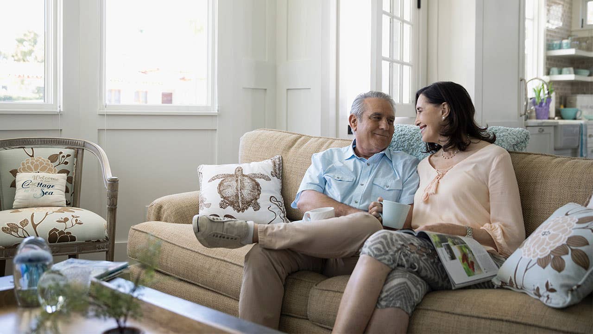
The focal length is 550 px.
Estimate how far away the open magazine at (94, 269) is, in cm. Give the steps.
Opposite edges: (51, 266), (123, 271)
Actual span ≈ 23.4 cm
Span in the image = √((123 − 51)² + (271 − 266)²) = 72 px
Depth = focal length × actual span ÷ span in the image = 550 × 23.4 ÷ 72 = 178.8 cm
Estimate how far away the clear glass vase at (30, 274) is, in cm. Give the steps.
Opposite edges: (40, 237), (19, 305)
Actual span ≈ 19.6 cm
Span in the image = √((40 − 19)² + (305 − 237)²) = 71 px
Depth = focal length × actual span ÷ span in the image = 550 × 19.6 ÷ 71 = 151.8 cm
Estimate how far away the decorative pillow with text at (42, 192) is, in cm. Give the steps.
Opposite edges: (15, 190), (65, 190)
Actual span ≈ 26.6 cm
Span in the image = 65 − 15 = 50 px
Depth = focal length × actual span ÷ span in the image = 550 × 26.6 ÷ 50 = 292.6 cm
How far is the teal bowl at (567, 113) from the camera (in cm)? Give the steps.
Opposite edges: (559, 111), (578, 111)
Actual span ≈ 19.5 cm
Span in the image = 578 − 559 = 19 px
Depth = focal length × actual span ÷ span in the image = 550 × 19.5 ÷ 19 = 564.5 cm
